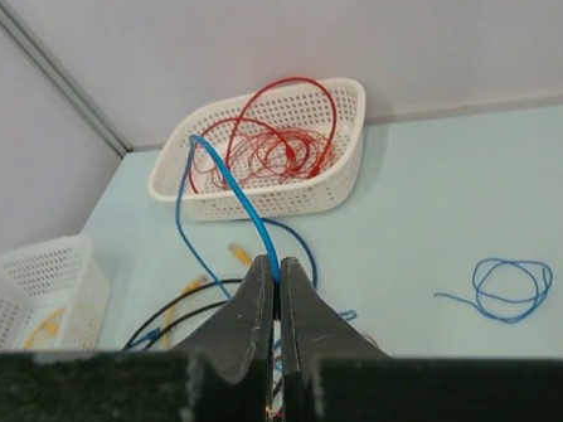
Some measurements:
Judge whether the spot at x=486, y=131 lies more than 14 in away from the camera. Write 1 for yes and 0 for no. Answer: 1
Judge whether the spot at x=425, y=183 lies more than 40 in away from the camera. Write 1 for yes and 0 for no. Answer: 0
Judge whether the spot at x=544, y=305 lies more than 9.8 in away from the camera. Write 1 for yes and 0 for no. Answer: 1
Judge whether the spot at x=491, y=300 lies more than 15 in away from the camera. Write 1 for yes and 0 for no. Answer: 1
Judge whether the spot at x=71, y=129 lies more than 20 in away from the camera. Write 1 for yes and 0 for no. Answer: 1
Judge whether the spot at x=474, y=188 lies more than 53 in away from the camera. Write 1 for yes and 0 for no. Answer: 0
